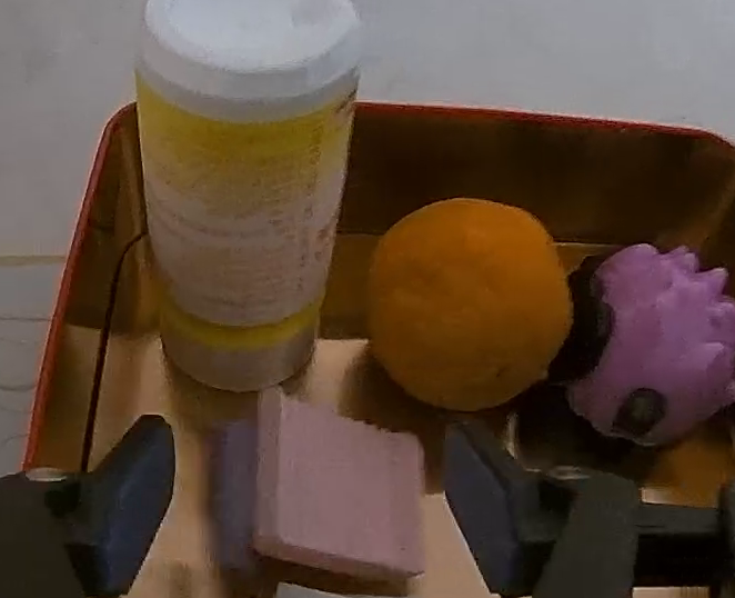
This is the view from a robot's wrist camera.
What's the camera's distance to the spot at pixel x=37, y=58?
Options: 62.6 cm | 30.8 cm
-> 30.8 cm
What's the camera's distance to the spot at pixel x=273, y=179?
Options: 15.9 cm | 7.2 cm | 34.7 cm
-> 15.9 cm
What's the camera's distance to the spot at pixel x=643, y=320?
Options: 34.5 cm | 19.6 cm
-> 19.6 cm
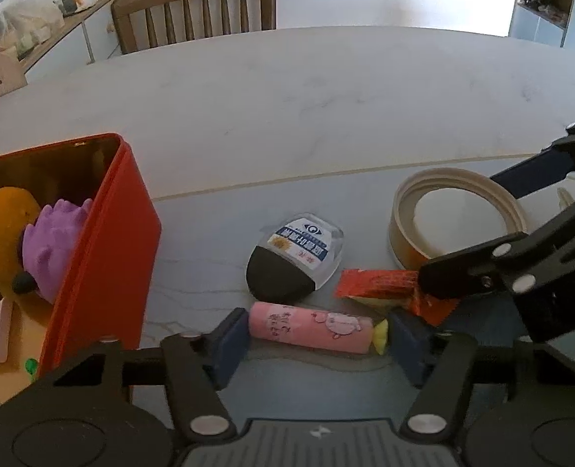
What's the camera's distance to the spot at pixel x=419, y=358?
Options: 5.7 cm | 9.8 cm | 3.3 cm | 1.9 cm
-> 9.8 cm
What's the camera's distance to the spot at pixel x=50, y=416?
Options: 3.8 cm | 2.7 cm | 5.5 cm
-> 5.5 cm
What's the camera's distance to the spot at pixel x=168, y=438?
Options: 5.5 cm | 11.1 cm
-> 5.5 cm
